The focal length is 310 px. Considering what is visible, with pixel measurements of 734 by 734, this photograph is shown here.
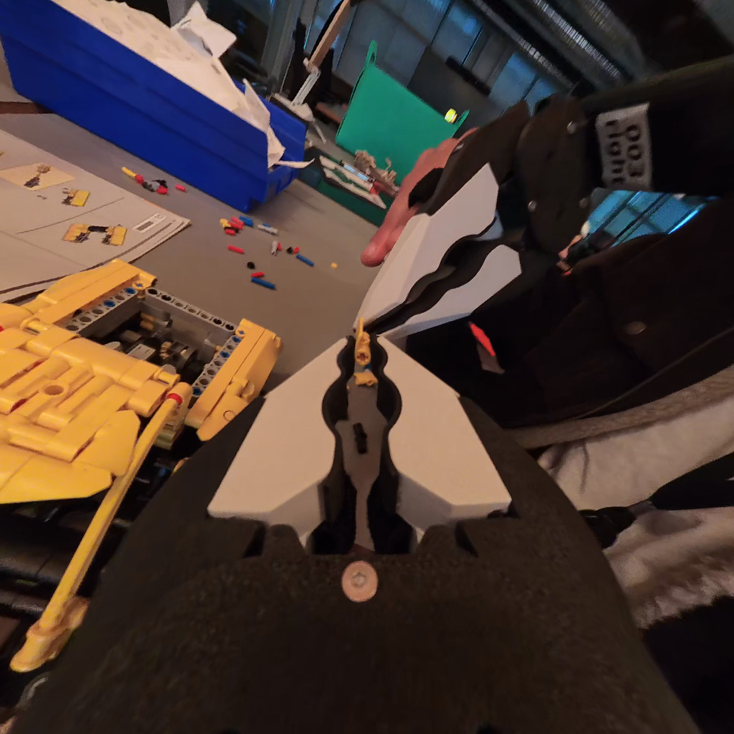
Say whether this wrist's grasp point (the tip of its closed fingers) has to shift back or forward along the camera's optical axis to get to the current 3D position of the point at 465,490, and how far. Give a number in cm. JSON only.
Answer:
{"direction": "back", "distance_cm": 8.5}

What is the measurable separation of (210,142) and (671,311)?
1.683 feet

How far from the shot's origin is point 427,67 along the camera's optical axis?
492.0cm

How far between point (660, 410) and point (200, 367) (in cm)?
35.6

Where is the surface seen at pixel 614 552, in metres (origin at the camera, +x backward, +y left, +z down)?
(-0.239, -0.192, 0.144)

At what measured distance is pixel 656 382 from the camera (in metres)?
0.263

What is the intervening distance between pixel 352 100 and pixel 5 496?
1416 mm

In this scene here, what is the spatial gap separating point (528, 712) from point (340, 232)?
58.5 centimetres

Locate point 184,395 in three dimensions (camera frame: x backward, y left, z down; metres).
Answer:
(-0.130, 0.077, 0.012)

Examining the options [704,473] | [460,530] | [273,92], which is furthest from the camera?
[273,92]

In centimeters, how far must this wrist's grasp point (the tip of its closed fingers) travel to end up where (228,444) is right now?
8.9

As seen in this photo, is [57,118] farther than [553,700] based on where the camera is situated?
Yes

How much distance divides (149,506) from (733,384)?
1.167 feet

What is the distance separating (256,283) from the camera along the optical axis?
321mm

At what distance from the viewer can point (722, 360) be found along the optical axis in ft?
0.782

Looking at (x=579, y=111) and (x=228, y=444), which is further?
(x=579, y=111)

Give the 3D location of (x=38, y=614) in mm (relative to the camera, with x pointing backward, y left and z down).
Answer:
(-90, 96, 73)

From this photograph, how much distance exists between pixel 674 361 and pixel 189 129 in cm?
54.2

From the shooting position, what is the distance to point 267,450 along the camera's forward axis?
77 millimetres

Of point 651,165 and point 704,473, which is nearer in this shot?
point 651,165

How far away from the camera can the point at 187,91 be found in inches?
12.85

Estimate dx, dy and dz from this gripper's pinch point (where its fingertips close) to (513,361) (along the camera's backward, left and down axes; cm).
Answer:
(-24.6, -19.0, 0.7)

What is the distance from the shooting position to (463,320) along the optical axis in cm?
44.0

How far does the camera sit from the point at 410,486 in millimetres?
69

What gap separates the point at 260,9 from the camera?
4573mm

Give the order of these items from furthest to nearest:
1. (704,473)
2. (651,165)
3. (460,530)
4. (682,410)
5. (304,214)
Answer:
(304,214), (682,410), (704,473), (651,165), (460,530)

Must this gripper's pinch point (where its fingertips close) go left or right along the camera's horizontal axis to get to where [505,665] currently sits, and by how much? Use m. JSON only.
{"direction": "right", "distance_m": 0.019}
